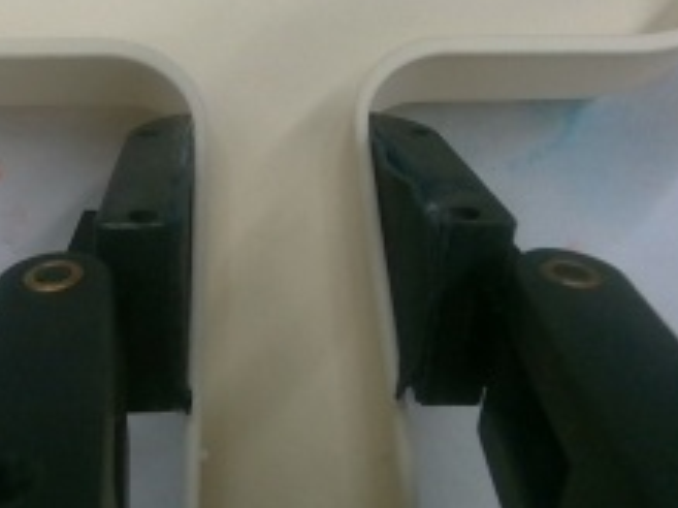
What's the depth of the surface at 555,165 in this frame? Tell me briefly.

That's 13.7 centimeters.

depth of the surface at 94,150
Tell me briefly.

The camera is 12.4 centimeters from the surface at 94,150.

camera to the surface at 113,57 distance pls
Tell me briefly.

About 9.0 centimeters.

